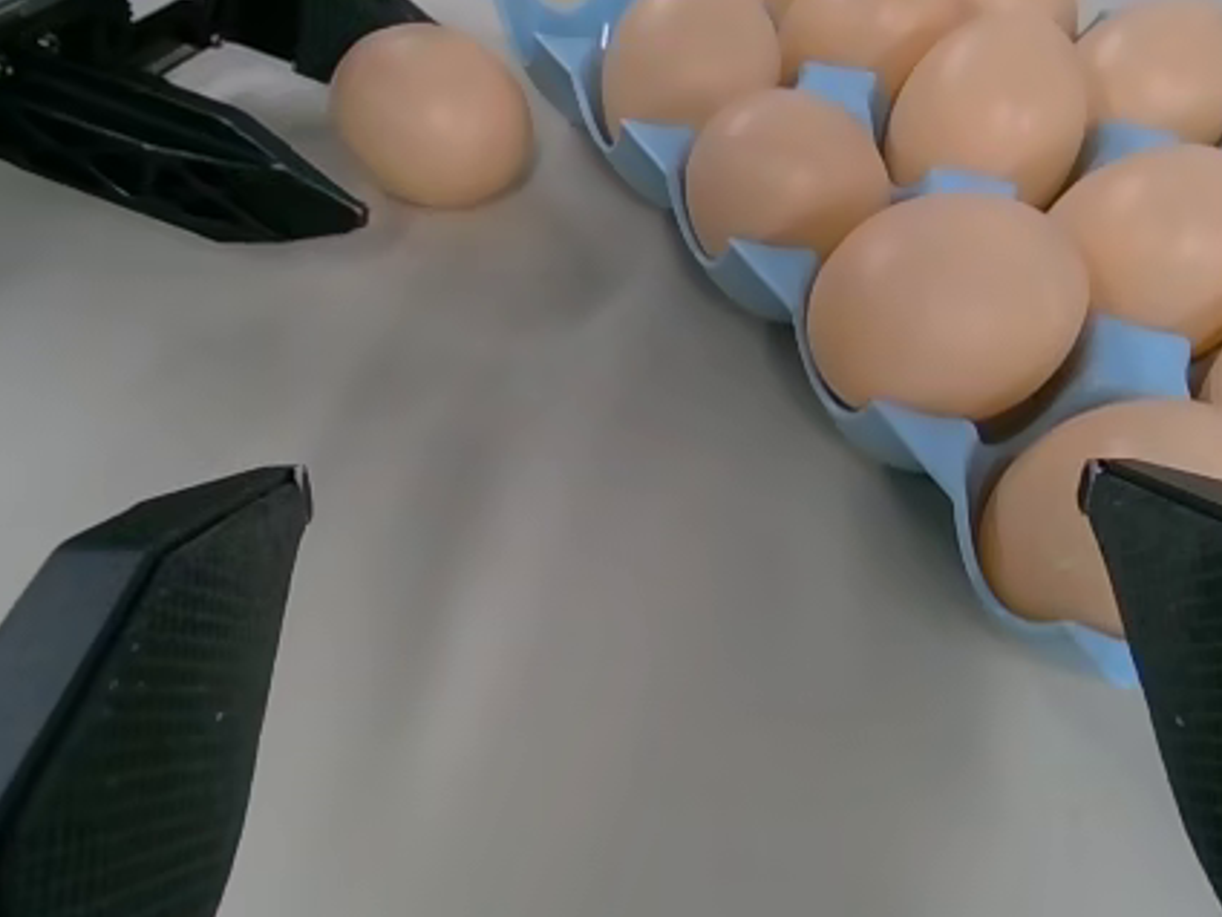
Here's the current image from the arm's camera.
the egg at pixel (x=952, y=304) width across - 0.046 m
